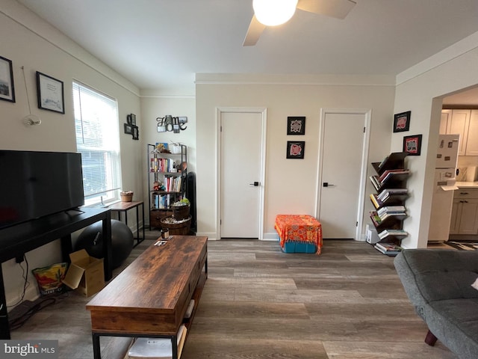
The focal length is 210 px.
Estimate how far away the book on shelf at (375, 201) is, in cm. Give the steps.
Edges: (371, 193), (377, 209)
Real size ≈ 25.1 cm
Size in pixels = √((377 - 371)² + (209 - 193)²) = 17 px
Distance from the camera = focal length · real size / size in pixels = 210 · 25.1 / 17 = 310.1 cm
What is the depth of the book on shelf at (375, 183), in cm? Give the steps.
Edges: (371, 175), (378, 190)
Real size ≈ 24.4 cm
Size in pixels = √((378 - 371)² + (190 - 175)²) = 17 px
Distance from the camera = focal length · real size / size in pixels = 210 · 24.4 / 17 = 301.4 cm
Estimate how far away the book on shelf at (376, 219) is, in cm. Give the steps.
Edges: (370, 211), (378, 226)
Real size ≈ 25.6 cm
Size in pixels = √((378 - 370)² + (226 - 211)²) = 17 px
Distance from the camera = focal length · real size / size in pixels = 210 · 25.6 / 17 = 316.2 cm
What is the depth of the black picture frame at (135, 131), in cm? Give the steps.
Edges: (135, 125), (135, 140)
Real size ≈ 26.1 cm
Size in pixels = 140 - 125 = 15 px
Distance from the camera = focal length · real size / size in pixels = 210 · 26.1 / 15 = 365.4 cm
